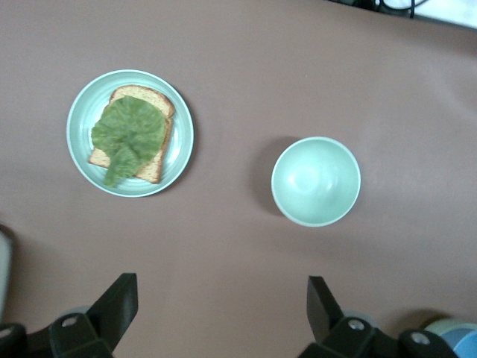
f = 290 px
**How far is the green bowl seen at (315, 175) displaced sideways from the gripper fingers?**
13.3 centimeters to the right

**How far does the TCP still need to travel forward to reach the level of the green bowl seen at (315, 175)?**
31.7 centimeters

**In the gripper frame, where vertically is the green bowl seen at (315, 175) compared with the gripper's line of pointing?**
4.5 centimeters up

